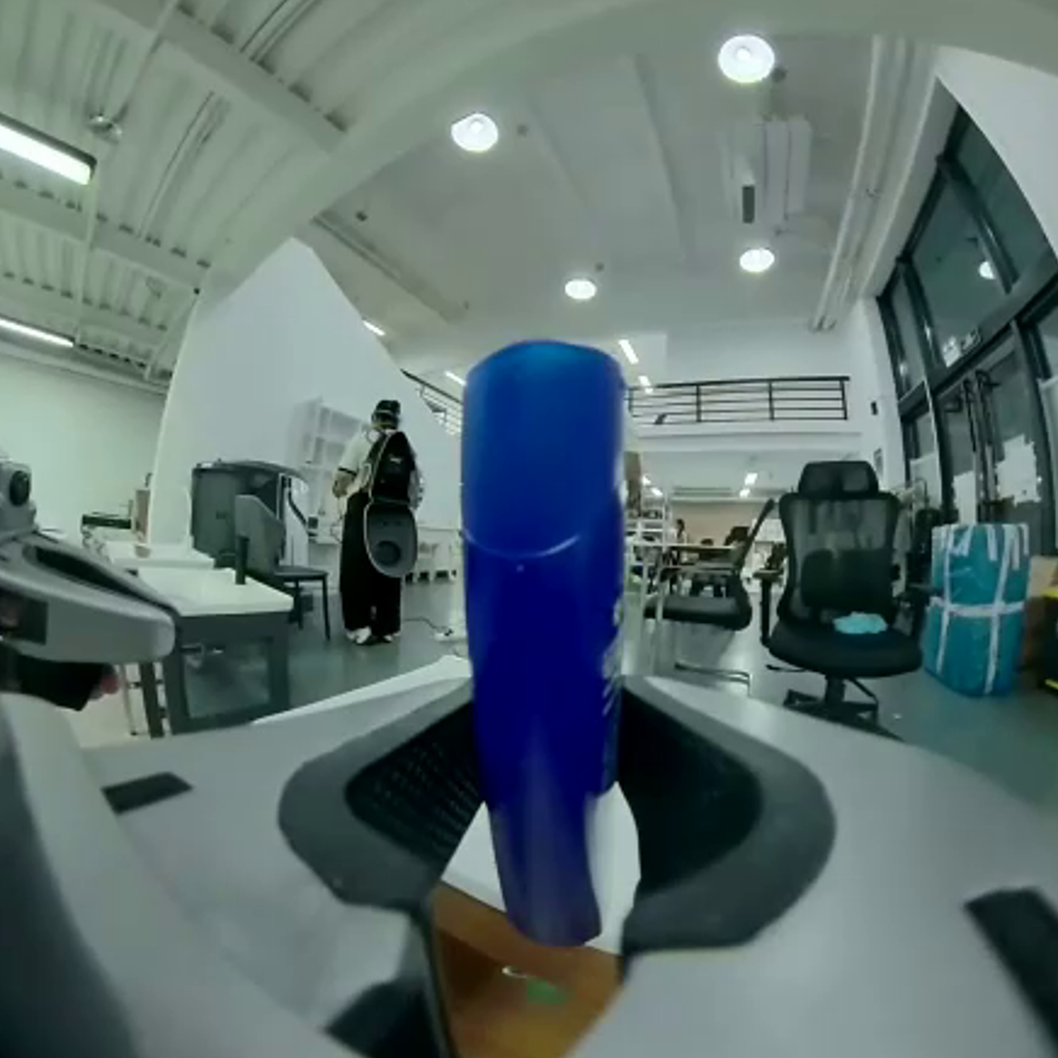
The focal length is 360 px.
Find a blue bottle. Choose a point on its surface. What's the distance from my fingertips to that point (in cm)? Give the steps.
Where the fingertips would meet: at (542, 667), depth ≈ 10.7 cm
Blue bottle: at (547, 586), depth ≈ 7.6 cm
Forward = object depth − fingertip depth = 7.6 − 10.7 = -3.1 cm
Right of the fingertips ≈ 0.3 cm
Down from the fingertips ≈ -3.4 cm
Total distance = √(forward² + right² + down²) = √((-3.1)² + 0.3² + (-3.4)²) = 4.6 cm
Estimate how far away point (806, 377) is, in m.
5.127
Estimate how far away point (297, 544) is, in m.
2.118
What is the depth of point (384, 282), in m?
6.081
